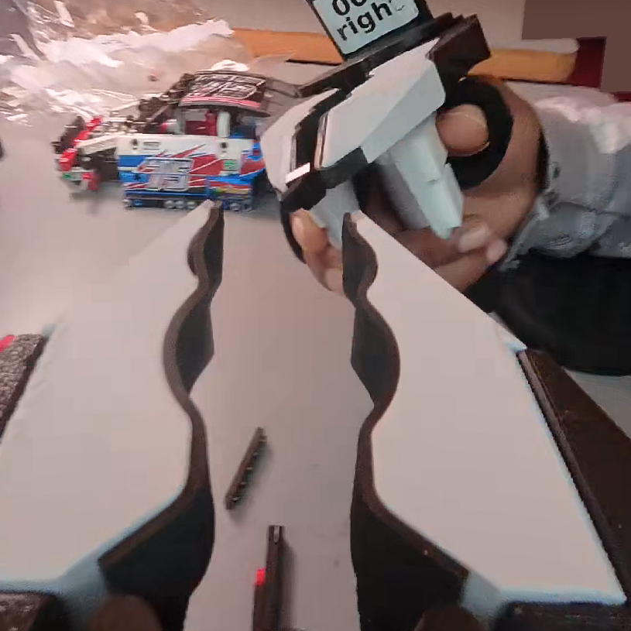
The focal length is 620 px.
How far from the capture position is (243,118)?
1.432ft

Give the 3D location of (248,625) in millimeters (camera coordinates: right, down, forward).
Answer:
(-26, 112, 235)

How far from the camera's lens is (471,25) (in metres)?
0.215

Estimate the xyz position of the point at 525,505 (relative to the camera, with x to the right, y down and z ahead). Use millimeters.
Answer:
(23, 21, 74)

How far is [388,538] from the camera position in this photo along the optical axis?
0.072m

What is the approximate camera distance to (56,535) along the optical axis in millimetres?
67

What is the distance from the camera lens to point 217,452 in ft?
0.958

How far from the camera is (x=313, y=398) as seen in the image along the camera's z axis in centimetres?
32.0

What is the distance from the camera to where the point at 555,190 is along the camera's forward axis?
31.9 cm

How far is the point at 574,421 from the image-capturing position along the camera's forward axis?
0.085 m

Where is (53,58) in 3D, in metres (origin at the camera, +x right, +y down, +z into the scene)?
(-0.255, -0.251, 0.575)

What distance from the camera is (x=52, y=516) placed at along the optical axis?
0.069 metres
